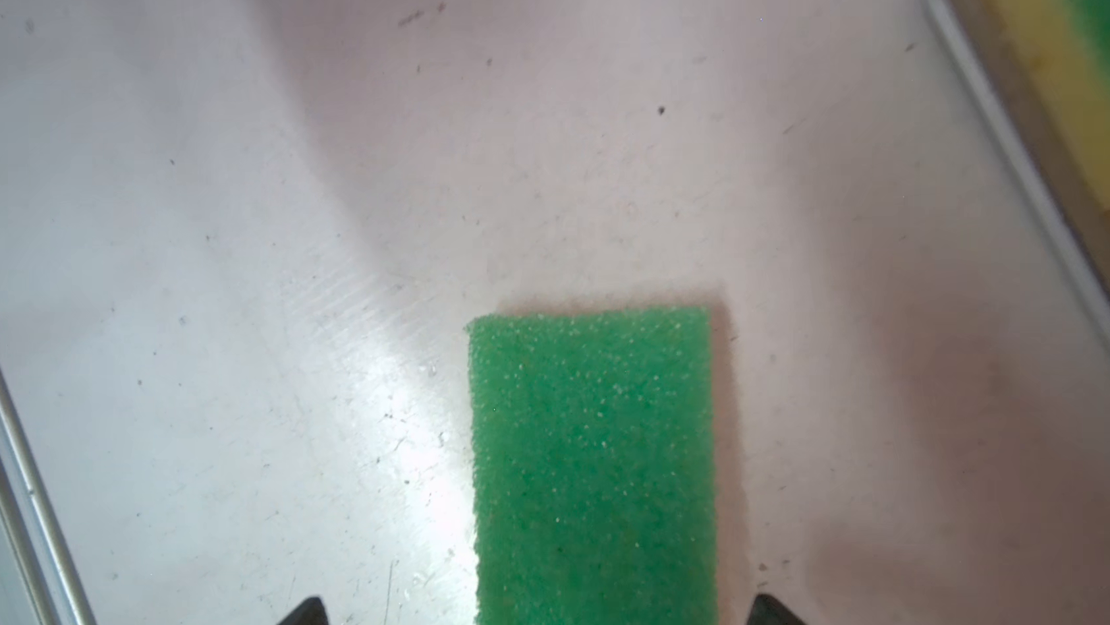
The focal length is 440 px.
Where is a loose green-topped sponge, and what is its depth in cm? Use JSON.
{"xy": [598, 522], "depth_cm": 13.9}
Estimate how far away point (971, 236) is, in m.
0.128
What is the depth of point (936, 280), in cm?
12.9
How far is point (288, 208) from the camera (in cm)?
16.3
